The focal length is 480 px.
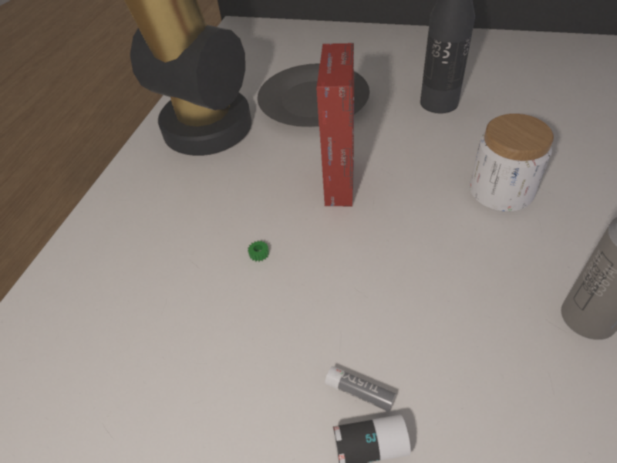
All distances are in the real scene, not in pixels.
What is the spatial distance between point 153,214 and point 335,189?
24.6 centimetres

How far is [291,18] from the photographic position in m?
0.99

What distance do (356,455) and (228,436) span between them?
0.12m

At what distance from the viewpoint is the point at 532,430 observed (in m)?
0.43

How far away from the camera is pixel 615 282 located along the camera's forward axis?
0.41 meters

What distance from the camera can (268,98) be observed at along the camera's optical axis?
78.4 centimetres

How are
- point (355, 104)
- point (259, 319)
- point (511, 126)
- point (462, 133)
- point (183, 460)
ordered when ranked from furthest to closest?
point (355, 104), point (462, 133), point (511, 126), point (259, 319), point (183, 460)

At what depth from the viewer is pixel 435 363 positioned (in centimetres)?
47.5

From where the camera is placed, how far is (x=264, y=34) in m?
0.96

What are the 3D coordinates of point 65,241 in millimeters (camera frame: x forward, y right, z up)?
(620, -314, -13)

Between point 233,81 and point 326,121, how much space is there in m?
0.22

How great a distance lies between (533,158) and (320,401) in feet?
1.15

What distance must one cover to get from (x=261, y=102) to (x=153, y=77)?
0.18 metres

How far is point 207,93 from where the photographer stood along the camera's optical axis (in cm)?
64.1

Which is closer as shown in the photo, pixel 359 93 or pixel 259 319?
pixel 259 319

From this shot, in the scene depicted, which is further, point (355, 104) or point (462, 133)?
point (355, 104)

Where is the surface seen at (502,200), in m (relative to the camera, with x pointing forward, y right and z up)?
(0.581, 0.235, 0.038)

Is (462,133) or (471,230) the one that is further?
(462,133)

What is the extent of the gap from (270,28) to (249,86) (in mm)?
210

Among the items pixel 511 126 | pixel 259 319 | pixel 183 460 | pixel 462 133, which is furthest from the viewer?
pixel 462 133

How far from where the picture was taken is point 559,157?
658mm

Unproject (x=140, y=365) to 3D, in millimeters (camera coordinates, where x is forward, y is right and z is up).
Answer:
(497, -173, -138)

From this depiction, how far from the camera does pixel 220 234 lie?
609 mm
